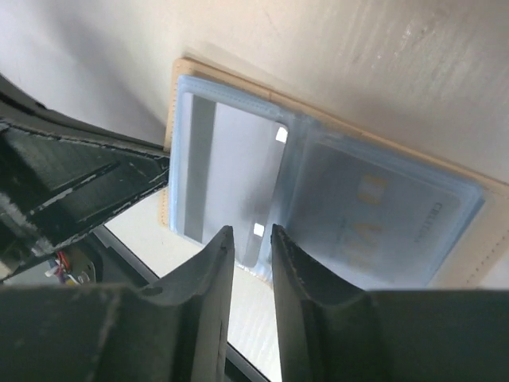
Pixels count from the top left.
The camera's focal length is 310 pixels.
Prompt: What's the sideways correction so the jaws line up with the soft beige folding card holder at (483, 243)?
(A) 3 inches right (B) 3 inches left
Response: A

